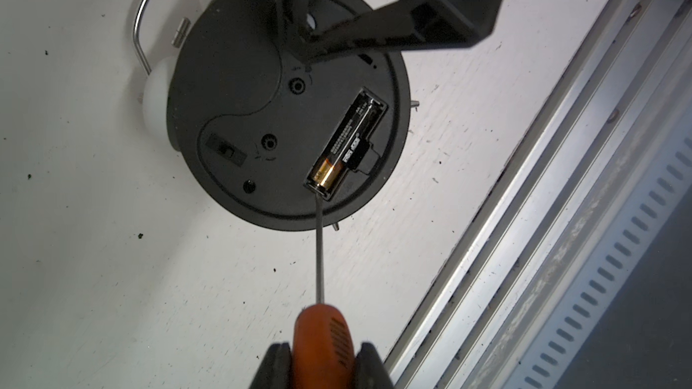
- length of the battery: 2.2 inches.
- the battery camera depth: 6.8 inches.
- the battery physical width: 0.7 inches.
